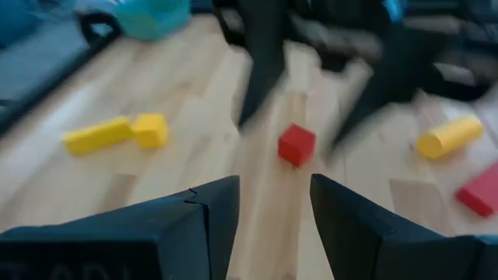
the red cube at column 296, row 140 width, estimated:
0.041 meters
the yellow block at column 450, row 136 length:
0.071 meters
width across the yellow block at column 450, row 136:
0.029 meters
